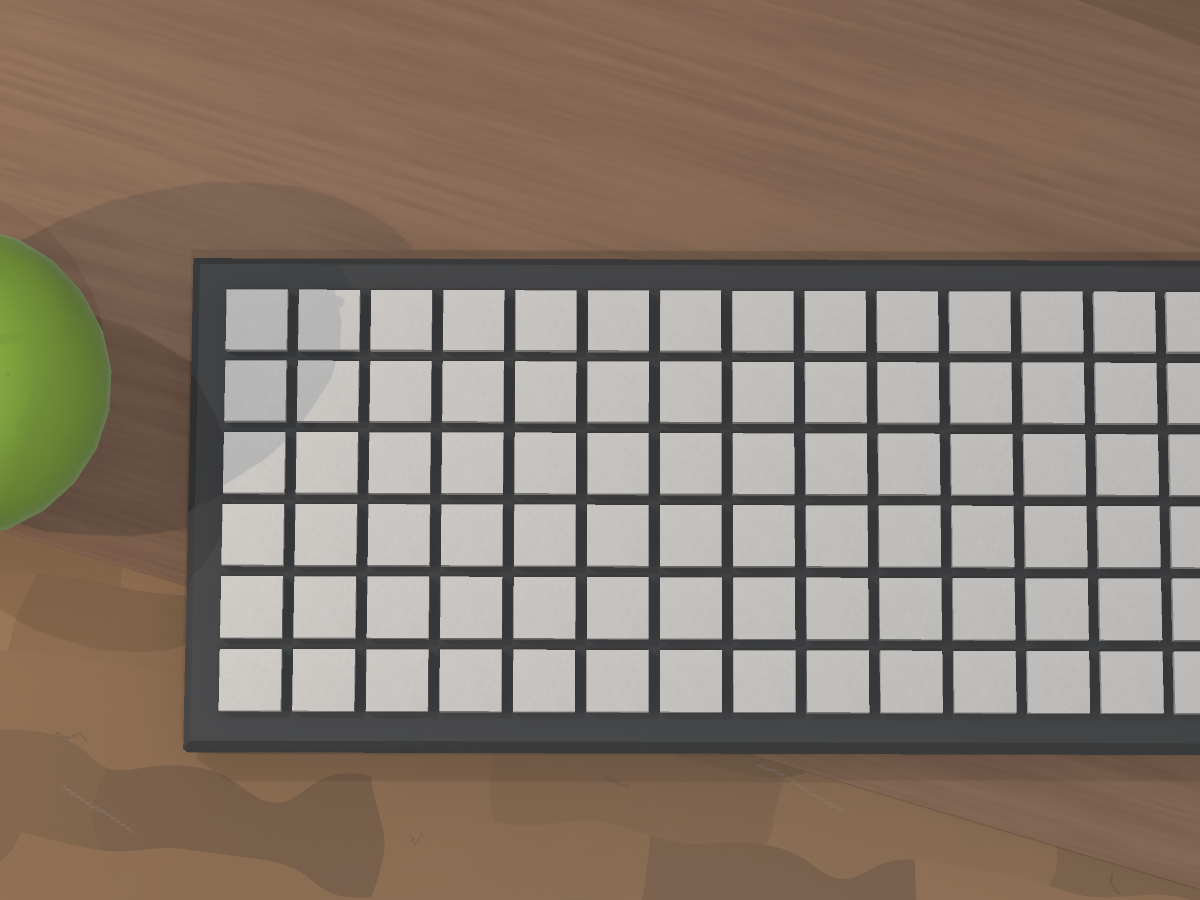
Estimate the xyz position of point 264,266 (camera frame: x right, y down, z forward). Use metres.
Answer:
(-0.089, -0.048, 1.016)

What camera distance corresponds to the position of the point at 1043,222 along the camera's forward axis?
1.03 metres

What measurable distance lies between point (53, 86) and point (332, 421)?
0.12 meters

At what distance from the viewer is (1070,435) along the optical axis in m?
1.00

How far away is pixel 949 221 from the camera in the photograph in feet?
3.39

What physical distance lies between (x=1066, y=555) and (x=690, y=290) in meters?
0.12

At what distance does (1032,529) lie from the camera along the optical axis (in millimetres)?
1001

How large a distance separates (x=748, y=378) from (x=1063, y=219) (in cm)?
9.9

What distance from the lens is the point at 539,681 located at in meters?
0.99

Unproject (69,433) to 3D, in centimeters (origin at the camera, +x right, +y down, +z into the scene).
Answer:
(-13.4, -0.4, 96.9)

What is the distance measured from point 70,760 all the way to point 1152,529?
11.39 inches

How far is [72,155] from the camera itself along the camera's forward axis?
1.04m

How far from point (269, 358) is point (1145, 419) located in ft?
0.76

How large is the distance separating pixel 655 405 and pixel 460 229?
7.4 cm

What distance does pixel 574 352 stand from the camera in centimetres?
101.2

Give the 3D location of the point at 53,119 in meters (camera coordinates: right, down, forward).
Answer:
(-0.147, -0.089, 1.037)

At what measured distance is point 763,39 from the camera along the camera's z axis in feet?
3.41

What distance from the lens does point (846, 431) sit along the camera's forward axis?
1.01 meters
